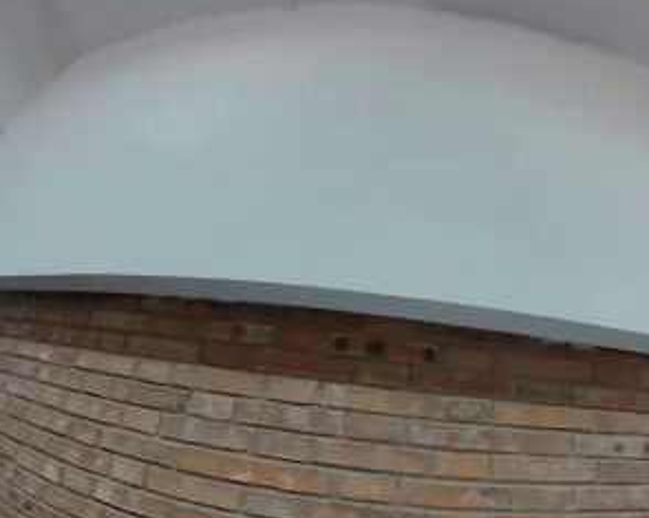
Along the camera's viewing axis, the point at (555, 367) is 0.56 m out.
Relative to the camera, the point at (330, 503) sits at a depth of 0.52 m.
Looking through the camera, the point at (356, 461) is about 0.55 m away.
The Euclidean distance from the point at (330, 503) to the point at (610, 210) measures 0.93 m.
